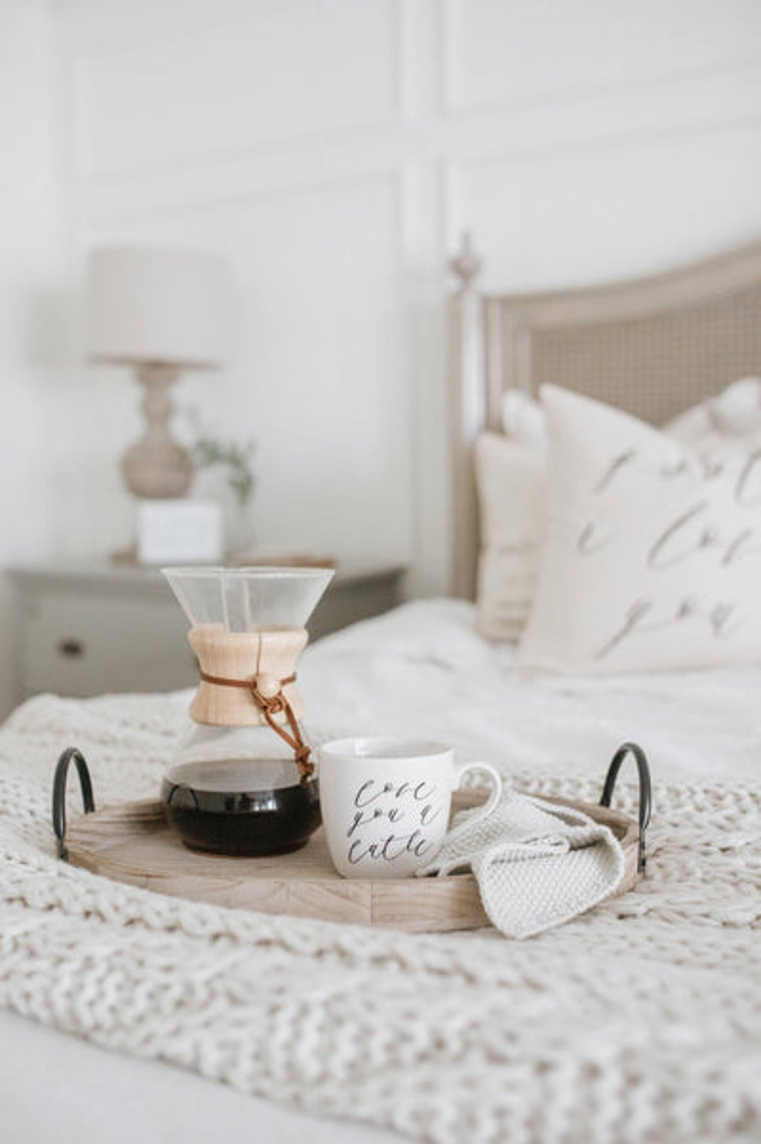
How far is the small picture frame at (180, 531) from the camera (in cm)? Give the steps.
Edges: (135, 530), (224, 530)
Real size: about 20.3 cm
Apparent size = 224 - 135 = 89 px
Focal length: about 1120 px
Distance = focal length * real size / apparent size = 1120 * 20.3 / 89 = 255.5 cm
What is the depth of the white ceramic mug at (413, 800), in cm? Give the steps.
Edges: (318, 790), (502, 790)
Real size: about 11.6 cm
Apparent size = 502 - 318 = 184 px
Distance = focal length * real size / apparent size = 1120 * 11.6 / 184 = 70.6 cm
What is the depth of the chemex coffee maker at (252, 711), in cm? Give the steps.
Edges: (246, 566), (246, 857)
Real size: about 19.8 cm
Apparent size = 857 - 566 = 291 px
Distance = focal length * real size / apparent size = 1120 * 19.8 / 291 = 76.2 cm
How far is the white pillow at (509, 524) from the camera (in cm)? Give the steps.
Edges: (509, 438), (509, 643)
Real size: about 37.8 cm
Apparent size = 643 - 438 = 205 px
Distance = focal length * real size / apparent size = 1120 * 37.8 / 205 = 206.5 cm
